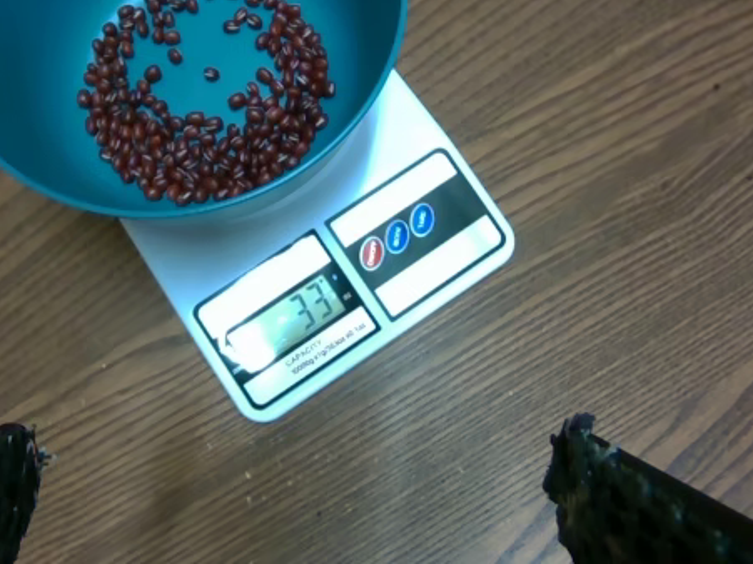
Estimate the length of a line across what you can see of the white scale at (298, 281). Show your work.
Real size ≈ 15.2 cm
Edge pixels: (187, 328), (461, 156)
Size in pixels = sqrt((461 - 187)^2 + (328 - 156)^2) = 324 px
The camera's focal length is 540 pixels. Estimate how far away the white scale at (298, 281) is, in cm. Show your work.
Depth = focal length * real size / size in pixels = 540 * 15.2 / 324 = 25.3 cm
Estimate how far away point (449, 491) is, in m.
0.247
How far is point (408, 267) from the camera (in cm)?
25.2
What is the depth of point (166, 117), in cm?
24.3
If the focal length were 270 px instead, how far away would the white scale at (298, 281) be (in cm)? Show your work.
Depth = focal length * real size / size in pixels = 270 * 15.2 / 324 = 12.7 cm
